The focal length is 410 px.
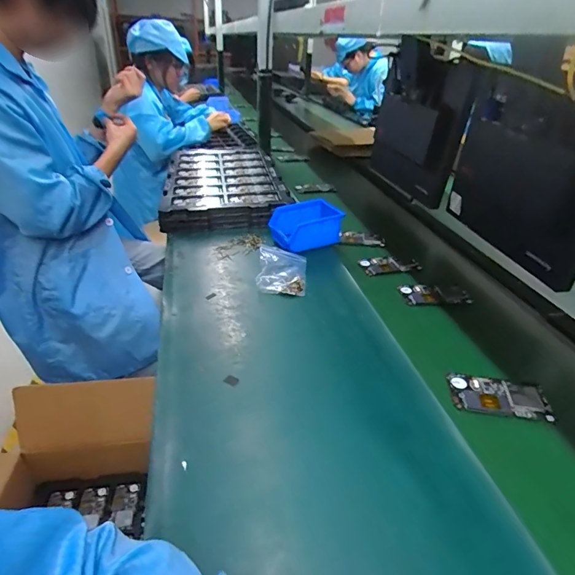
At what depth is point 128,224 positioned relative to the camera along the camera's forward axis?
122.6cm

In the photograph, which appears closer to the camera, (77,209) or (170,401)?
(170,401)

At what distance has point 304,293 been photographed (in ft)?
2.454

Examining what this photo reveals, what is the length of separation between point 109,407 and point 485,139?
1.114m

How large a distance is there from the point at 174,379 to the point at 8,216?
633mm

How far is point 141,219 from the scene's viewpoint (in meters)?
1.683

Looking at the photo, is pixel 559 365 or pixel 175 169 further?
pixel 175 169

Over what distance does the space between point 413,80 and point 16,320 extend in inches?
45.60

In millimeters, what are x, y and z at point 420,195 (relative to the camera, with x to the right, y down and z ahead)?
(362, -250, 1107)

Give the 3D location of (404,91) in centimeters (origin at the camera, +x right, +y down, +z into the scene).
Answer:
(31.1, -52.2, 107.9)

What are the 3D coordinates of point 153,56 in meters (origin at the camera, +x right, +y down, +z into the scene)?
(-0.478, -0.828, 1.454)

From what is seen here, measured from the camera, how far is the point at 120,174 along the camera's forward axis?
63.80 inches

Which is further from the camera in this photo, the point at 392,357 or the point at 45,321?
the point at 45,321

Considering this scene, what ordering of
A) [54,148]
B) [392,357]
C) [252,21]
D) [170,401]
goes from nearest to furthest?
[170,401], [392,357], [54,148], [252,21]

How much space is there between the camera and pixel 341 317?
0.686 metres

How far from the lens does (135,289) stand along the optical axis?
109.7 cm

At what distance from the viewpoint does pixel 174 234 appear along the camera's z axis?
3.109ft

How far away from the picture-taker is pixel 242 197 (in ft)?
3.476

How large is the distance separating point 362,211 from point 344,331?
0.841m

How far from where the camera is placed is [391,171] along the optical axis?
1.187 meters

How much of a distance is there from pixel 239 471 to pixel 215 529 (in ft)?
0.209

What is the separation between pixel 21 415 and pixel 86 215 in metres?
0.547

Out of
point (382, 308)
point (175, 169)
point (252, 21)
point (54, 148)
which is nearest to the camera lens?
point (382, 308)
